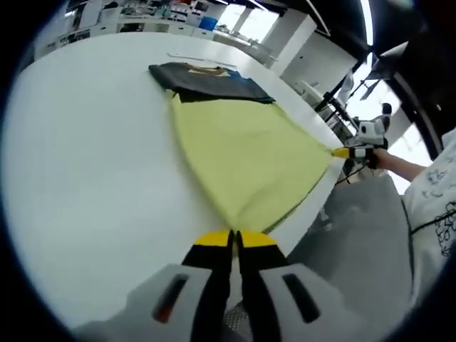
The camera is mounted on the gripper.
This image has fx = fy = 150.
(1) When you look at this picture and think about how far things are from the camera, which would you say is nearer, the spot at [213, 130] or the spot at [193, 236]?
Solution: The spot at [193, 236].
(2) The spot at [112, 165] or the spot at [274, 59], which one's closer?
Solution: The spot at [112, 165].
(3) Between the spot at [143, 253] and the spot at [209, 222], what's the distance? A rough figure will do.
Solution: 8 cm.
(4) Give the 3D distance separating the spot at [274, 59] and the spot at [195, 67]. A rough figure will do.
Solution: 386 cm.
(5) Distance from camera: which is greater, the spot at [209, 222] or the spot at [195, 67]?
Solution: The spot at [195, 67].
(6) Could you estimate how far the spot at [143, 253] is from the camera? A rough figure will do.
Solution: 10 cm.
